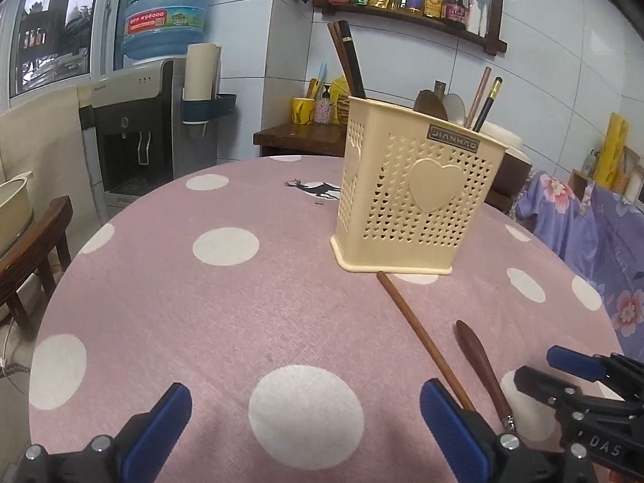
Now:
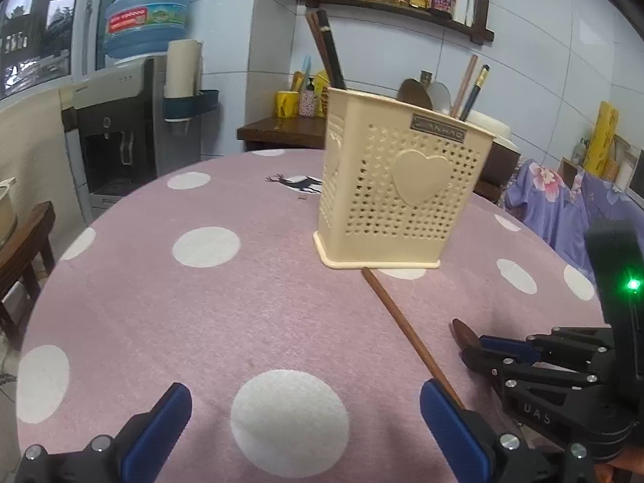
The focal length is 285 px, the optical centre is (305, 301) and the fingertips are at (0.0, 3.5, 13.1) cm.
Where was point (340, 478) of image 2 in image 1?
[354, 470]
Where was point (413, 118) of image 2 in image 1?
[429, 128]
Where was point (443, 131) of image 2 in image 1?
[457, 141]
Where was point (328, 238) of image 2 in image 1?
[346, 242]
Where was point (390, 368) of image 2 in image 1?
[404, 368]
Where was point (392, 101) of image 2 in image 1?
[410, 111]
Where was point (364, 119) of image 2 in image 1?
[383, 127]
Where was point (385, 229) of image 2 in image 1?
[400, 234]
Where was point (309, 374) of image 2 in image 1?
[326, 371]
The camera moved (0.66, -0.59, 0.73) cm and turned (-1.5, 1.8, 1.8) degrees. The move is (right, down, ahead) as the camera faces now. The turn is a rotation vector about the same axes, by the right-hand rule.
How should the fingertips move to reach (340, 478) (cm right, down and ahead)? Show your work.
In image 1: (354, 470)
Lens distortion: too large to triangulate
Estimated depth ≈ 13.1 cm
Right of the camera ≈ 1.9 cm
Down from the camera ≈ 9.5 cm
Offset = (right, down, depth) - fingertips = (1.9, 9.5, 13.1) - (0.0, 3.5, 13.1) = (1.9, 6.0, 0.0) cm
Between the fingers? no
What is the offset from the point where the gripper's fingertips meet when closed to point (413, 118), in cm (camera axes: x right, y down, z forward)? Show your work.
In image 1: (429, 128)
Lens distortion: too large to triangulate
Estimated depth ≈ 16.2 cm
Right of the camera ≈ 7.7 cm
Down from the camera ≈ -13.1 cm
Offset = (right, down, depth) - fingertips = (7.7, -13.1, 16.2) - (0.0, 3.5, 13.1) = (7.7, -16.6, 3.1) cm
Between the fingers? no
